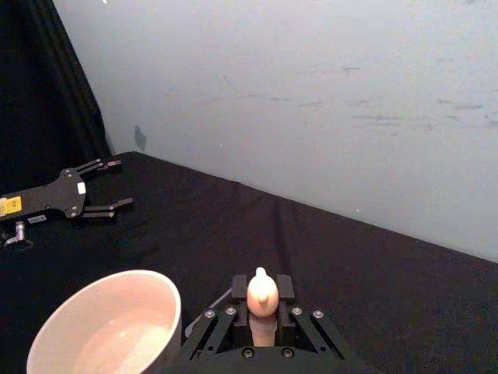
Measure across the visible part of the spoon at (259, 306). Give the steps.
Physical size ≈ 1.3 cm
Edge pixels: (248, 306), (276, 306)
Size in pixels = 276 − 248 = 28 px
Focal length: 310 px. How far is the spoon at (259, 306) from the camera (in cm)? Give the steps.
Distance = focal length × physical size ÷ size in pixels = 310 × 1.3 ÷ 28 = 14.4 cm
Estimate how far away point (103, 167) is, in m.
0.424
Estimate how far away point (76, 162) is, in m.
0.972
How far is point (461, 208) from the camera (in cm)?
36.0
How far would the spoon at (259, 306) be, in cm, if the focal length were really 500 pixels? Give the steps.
Distance = focal length × physical size ÷ size in pixels = 500 × 1.3 ÷ 28 = 23.2 cm
